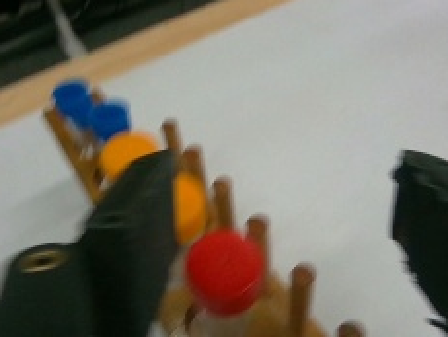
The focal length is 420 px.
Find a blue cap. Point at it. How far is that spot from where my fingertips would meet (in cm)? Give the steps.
Where the fingertips would meet: at (283, 196), depth ≈ 11.4 cm
Blue cap: at (108, 113), depth ≈ 17.4 cm
Ahead = object depth − fingertip depth = 17.4 − 11.4 = 6.0 cm
Right of the fingertips ≈ -6.7 cm
Down from the fingertips ≈ -3.0 cm
Distance = √(ahead² + right² + down²) = √(6.0² + (-6.7)² + (-3.0)²) = 9.5 cm
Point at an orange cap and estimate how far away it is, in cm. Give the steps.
Position in the image: (127, 145)
Edge pixels: (102, 167), (147, 133)
Apparent span = √((147 − 102)² + (167 − 133)²) = 56 px
True span ≈ 2.0 cm
Distance from the camera = focal length × true span ÷ apparent span = 420 × 2.0 ÷ 56 = 15.0 cm
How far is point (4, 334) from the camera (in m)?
0.053
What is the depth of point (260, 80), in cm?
38.7
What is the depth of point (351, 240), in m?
0.264
